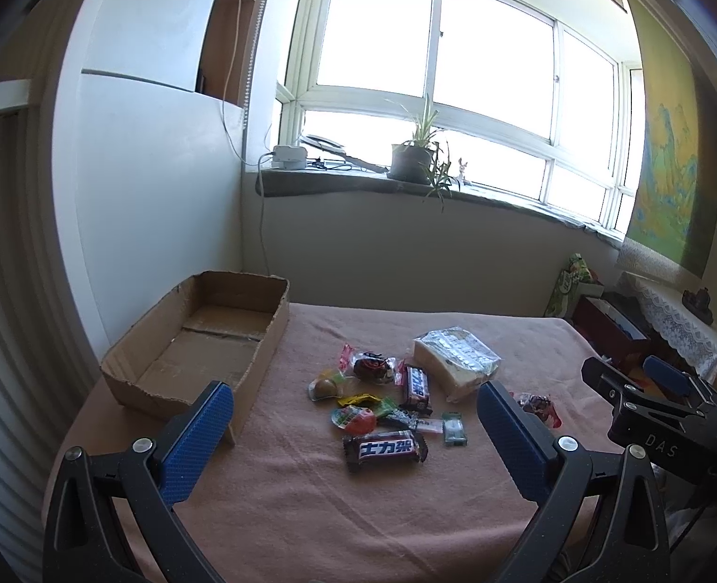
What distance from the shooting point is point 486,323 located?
0.492 m

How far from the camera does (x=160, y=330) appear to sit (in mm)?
328

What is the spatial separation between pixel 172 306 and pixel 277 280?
0.546 ft

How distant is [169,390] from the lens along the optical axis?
0.271m

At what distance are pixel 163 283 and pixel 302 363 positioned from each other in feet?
1.029

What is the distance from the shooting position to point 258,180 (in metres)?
0.778

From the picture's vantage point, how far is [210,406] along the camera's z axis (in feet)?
0.280

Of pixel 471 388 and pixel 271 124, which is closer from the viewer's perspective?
pixel 471 388

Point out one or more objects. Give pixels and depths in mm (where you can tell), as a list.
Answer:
- empty cardboard box (196, 343): 356 mm
- green candy (454, 428): 278 mm
- bagged bread loaf (455, 359): 339 mm
- white cabinet (149, 197): 363 mm
- red-wrapped cake (538, 407)
- dark chocolate bar (385, 449): 237 mm

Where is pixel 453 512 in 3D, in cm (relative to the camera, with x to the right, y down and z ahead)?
(8.5, 19.4, 19.1)

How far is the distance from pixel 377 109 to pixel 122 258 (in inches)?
56.60

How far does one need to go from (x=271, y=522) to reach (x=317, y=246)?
766mm

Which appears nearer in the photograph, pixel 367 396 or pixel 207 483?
pixel 207 483

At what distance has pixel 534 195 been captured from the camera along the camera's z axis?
1574 millimetres

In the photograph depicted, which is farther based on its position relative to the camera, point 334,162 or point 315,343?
point 334,162

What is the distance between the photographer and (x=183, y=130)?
41.2 centimetres

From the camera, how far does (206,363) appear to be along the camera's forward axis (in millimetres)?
326

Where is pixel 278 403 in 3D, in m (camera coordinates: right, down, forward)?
(-0.088, 0.123, 0.296)
